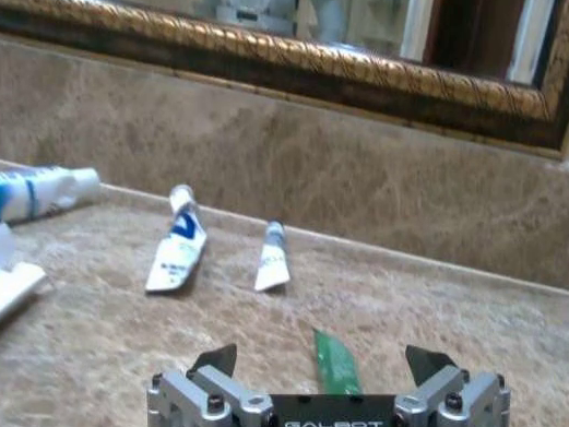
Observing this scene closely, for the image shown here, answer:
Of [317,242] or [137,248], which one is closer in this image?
[137,248]

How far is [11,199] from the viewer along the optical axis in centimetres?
36.5

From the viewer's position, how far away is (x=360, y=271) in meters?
0.406

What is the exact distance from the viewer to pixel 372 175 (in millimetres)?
455

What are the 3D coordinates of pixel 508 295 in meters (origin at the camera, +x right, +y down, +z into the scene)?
(0.270, 0.074, 0.412)

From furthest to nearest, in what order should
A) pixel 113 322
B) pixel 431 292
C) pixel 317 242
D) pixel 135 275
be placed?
1. pixel 317 242
2. pixel 431 292
3. pixel 135 275
4. pixel 113 322

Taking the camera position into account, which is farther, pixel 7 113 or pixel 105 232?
pixel 7 113

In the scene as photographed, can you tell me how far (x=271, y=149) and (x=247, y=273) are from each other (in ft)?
0.494

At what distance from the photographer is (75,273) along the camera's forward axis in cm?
31.9

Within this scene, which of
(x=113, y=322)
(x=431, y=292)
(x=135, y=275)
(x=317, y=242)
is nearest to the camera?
(x=113, y=322)

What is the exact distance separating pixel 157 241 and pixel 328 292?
0.617 feet

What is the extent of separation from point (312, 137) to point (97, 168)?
298mm

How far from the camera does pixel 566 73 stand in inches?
15.43

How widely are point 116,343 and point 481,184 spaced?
0.421 m

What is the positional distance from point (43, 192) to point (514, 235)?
0.555m

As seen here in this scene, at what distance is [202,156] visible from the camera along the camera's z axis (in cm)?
48.2

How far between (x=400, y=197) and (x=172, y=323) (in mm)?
305

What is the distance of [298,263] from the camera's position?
0.400 metres

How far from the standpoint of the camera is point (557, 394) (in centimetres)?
27.3

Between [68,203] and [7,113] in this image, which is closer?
[68,203]

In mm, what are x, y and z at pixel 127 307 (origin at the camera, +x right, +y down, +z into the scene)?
(-126, 57, 290)

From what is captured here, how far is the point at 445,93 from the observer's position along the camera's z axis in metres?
0.413

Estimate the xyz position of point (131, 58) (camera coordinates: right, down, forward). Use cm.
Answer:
(-19.4, -14.7, 47.3)
